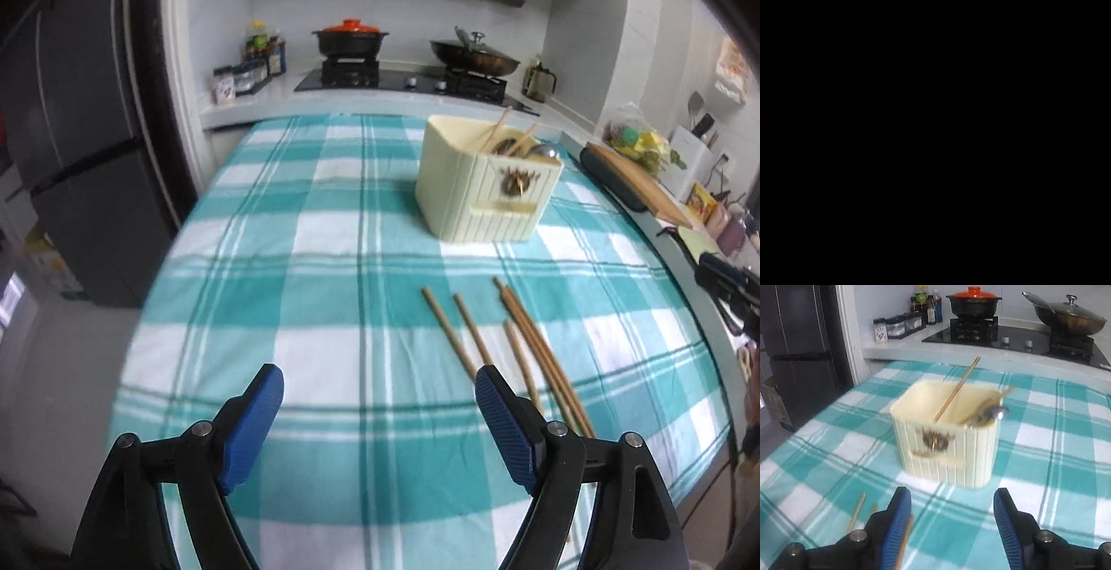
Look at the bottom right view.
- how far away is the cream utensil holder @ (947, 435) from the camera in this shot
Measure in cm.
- 30.7 centimetres.
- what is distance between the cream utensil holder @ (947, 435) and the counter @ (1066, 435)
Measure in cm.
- 30.1 centimetres.
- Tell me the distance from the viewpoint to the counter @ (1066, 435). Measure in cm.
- 44.1 centimetres.
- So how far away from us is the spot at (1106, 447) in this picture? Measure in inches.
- 15.4 inches.
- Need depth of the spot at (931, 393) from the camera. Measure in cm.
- 41.7 centimetres.
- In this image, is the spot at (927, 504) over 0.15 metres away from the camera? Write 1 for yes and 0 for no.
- 1
